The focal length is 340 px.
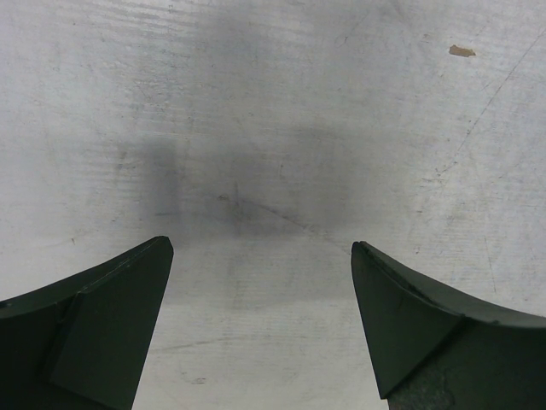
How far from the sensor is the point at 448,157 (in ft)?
0.543

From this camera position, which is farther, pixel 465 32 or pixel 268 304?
pixel 268 304

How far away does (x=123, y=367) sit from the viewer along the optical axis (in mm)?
104

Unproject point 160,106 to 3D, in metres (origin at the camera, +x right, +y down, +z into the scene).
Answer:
(-0.046, -0.043, 0.140)

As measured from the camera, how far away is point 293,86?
0.466 ft

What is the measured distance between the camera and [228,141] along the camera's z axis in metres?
0.149

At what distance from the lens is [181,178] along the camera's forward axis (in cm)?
15.4

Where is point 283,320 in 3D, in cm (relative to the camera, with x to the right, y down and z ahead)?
(0.7, 6.7, 20.1)

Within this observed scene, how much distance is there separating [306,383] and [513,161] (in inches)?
7.32

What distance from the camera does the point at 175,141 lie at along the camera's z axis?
14.7 centimetres

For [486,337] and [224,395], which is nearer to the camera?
[486,337]

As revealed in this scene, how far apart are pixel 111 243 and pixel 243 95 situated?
96 millimetres

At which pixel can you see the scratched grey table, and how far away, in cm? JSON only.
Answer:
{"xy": [256, 102], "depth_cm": 14.3}

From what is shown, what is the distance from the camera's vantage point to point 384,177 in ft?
0.545

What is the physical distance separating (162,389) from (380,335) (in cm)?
17.0

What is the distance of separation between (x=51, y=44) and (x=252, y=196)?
0.329 feet

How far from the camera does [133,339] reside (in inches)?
4.40

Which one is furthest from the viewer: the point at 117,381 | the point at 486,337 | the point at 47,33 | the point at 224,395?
the point at 224,395
